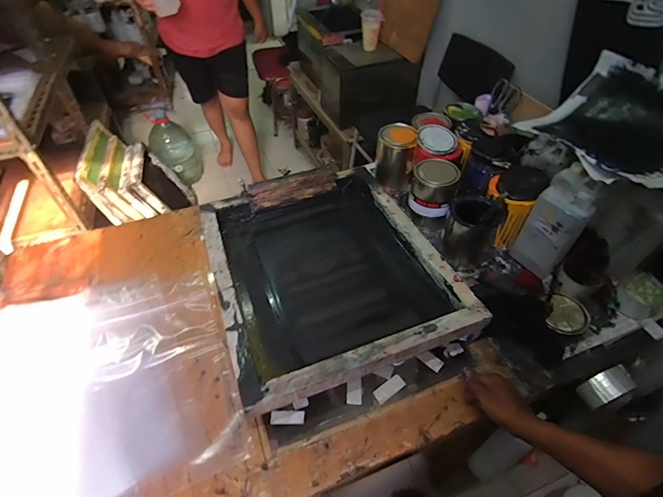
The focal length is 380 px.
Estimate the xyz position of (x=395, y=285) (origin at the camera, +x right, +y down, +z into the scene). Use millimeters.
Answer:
(140, 81, 837)

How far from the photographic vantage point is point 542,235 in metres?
0.806

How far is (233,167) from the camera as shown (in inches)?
93.06

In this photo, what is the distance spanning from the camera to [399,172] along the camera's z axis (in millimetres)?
1040

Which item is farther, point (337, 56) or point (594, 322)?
point (337, 56)

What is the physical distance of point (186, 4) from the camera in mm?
1581

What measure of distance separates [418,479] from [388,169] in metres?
1.071

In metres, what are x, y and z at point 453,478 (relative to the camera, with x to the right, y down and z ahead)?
(0.414, 0.781, 1.293)

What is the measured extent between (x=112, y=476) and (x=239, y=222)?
1.811 feet

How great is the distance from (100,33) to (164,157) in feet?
3.097

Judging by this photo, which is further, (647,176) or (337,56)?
(337,56)

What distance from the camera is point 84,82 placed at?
2.075 metres

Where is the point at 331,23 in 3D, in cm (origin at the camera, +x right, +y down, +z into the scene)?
(-0.1, -100.1, 169.2)

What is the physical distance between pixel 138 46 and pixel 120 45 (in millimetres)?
107

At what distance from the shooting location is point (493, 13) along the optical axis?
3.757ft

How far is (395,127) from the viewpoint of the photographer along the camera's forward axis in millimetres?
1015

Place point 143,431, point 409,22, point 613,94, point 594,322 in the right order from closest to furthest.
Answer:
point 143,431 → point 594,322 → point 613,94 → point 409,22

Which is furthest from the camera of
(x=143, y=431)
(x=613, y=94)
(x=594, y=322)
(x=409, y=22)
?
(x=409, y=22)

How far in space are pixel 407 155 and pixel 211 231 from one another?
0.533m

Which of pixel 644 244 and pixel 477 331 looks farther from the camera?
pixel 644 244

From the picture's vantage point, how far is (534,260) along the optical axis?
0.853 m

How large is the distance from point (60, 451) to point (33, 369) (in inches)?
6.56

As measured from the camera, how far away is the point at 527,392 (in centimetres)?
68.6
